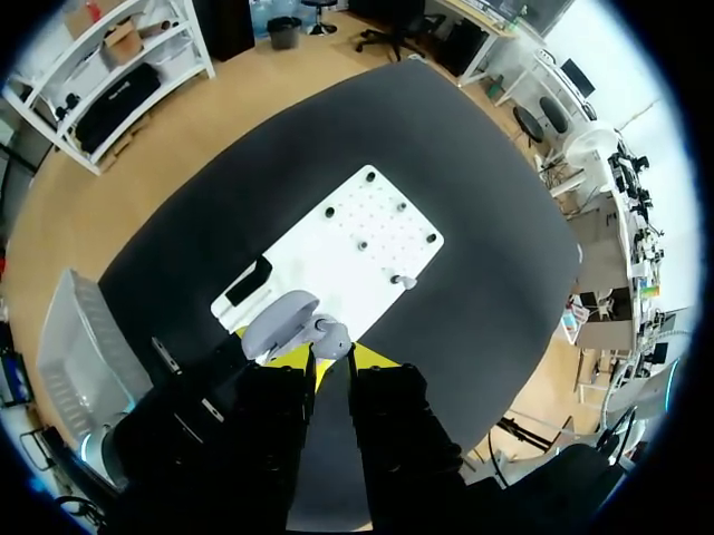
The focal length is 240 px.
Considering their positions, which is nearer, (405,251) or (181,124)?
(405,251)

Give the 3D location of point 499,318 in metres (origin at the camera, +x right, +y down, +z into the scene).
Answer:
(0.262, 0.096, 0.320)

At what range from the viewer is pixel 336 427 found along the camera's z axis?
0.264 m

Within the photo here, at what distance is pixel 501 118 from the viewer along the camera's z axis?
1.460 m

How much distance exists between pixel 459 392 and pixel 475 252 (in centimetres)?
22.5

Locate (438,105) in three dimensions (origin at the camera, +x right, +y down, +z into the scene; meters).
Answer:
(0.201, -0.318, 0.377)

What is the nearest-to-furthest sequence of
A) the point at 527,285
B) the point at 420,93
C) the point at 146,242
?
the point at 146,242 → the point at 527,285 → the point at 420,93

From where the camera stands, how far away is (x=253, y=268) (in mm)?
284

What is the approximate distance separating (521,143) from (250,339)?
7.787 ft

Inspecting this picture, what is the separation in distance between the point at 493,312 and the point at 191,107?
6.100ft

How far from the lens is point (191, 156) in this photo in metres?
1.061

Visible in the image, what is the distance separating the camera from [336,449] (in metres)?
0.256

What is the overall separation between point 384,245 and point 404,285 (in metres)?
0.062

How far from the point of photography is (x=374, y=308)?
0.292 meters

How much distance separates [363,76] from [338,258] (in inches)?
14.83

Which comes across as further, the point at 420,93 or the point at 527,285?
the point at 420,93

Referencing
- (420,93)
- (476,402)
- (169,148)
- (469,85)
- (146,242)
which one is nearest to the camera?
(146,242)

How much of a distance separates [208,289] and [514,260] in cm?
49.2

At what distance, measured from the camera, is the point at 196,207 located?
0.289 m

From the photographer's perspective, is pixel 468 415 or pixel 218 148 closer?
pixel 468 415

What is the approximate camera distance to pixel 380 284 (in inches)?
11.70

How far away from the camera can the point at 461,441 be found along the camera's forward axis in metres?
0.278

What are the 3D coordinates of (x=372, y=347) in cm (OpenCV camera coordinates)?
(4.0, 11.2, 28.9)
